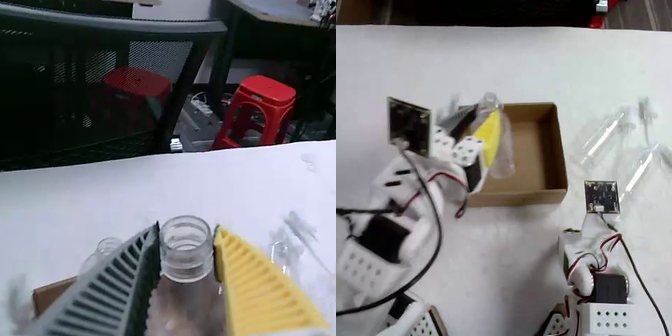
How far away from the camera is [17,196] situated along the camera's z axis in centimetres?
40.4

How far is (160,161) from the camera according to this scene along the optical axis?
1.615 ft

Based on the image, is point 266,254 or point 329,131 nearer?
point 266,254

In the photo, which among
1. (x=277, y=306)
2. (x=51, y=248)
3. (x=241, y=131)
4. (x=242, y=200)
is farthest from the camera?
(x=241, y=131)

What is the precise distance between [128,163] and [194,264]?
363 mm

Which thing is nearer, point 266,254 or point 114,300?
point 114,300

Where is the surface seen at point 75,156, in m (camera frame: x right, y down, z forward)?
(-0.150, -0.018, 0.581)

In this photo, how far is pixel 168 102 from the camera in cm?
57.7

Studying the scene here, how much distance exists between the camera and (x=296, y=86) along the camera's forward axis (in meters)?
2.38

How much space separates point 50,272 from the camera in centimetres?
34.4

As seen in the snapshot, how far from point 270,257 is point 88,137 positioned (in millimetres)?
336

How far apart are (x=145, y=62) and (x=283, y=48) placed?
2034mm

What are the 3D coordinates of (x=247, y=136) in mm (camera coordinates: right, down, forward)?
(453, -180, 1971)

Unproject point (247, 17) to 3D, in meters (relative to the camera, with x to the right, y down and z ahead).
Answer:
(0.477, -0.900, 2.068)

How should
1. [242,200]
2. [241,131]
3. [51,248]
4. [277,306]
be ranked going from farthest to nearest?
1. [241,131]
2. [242,200]
3. [51,248]
4. [277,306]

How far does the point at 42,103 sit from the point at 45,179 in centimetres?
13.3

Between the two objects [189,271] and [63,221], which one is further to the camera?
[63,221]

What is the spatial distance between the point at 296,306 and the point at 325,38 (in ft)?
7.85

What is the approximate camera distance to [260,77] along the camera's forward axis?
1848mm

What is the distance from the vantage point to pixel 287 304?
8.7 cm

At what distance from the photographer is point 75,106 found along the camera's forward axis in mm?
526

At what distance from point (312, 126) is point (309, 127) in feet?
0.11

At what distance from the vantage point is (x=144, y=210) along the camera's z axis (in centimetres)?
42.1
